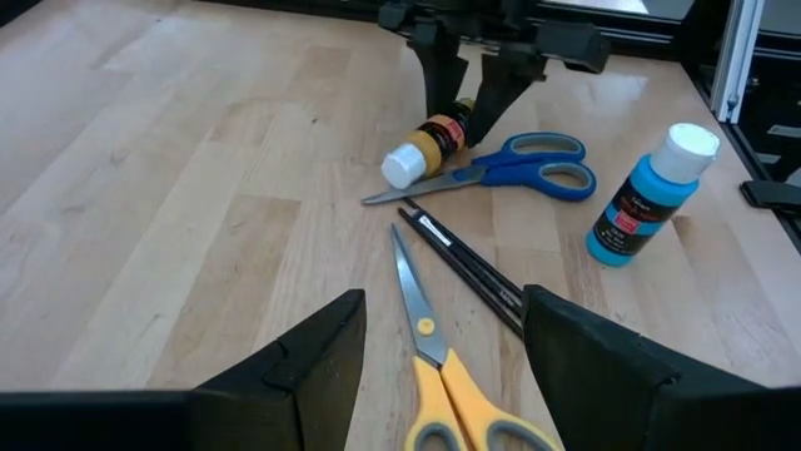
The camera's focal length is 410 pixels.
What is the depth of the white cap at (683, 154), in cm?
21.2
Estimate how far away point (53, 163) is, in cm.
29.6
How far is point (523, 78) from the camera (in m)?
0.292
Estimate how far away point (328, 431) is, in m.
0.073
